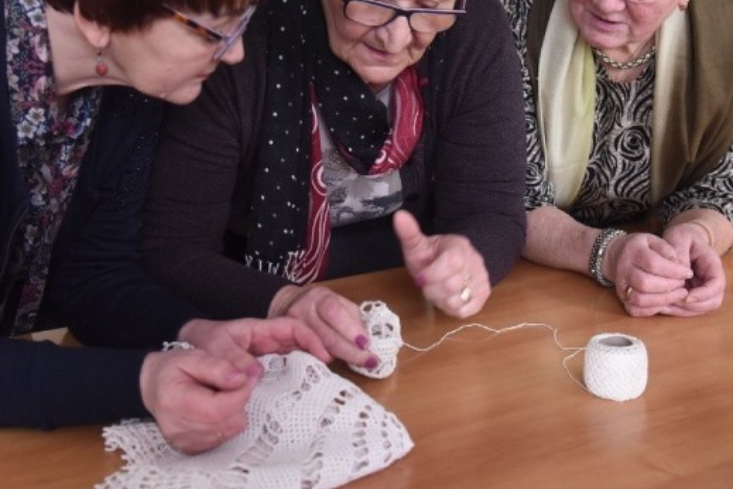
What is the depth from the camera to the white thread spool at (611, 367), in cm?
119.6
